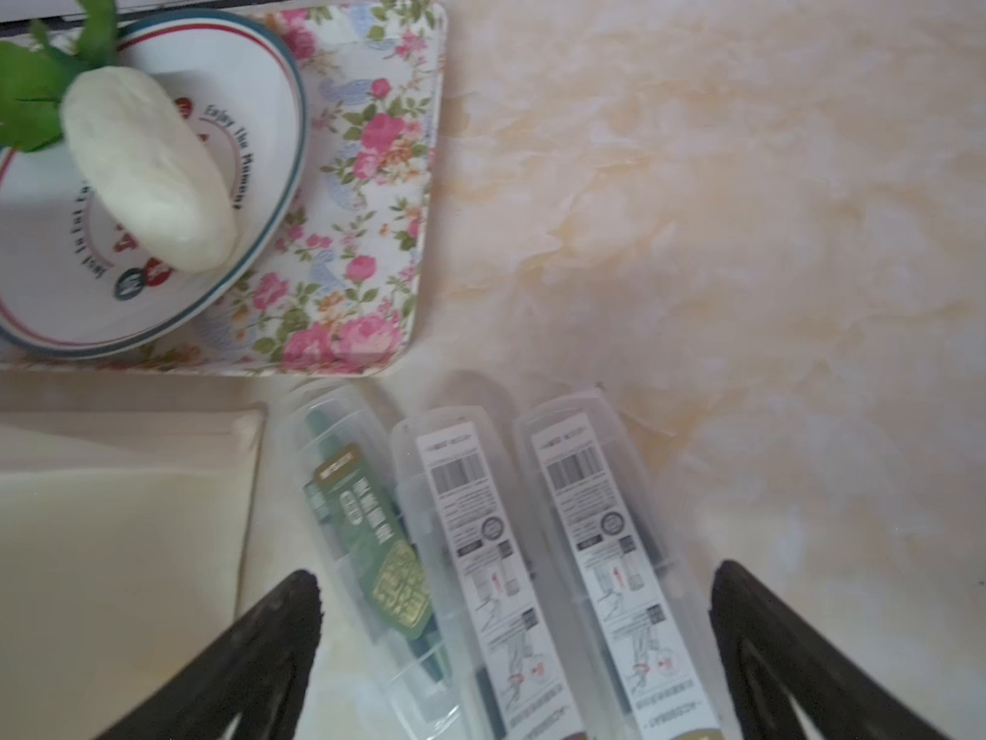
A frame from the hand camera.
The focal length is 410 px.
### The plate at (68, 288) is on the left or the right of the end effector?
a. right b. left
b

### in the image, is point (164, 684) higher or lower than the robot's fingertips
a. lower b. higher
a

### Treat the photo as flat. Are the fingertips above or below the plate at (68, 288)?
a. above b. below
b

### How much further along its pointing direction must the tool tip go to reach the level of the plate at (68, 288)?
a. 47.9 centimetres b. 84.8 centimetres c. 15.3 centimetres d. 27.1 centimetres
c

